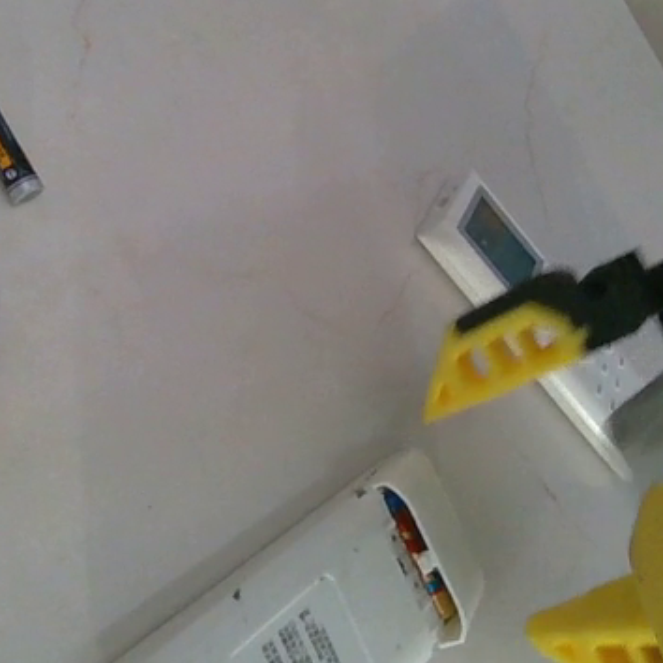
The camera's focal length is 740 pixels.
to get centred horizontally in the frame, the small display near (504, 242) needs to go left.
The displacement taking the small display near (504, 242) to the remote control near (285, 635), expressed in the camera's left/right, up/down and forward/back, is 10 centimetres left, 10 centimetres down and 14 centimetres back.
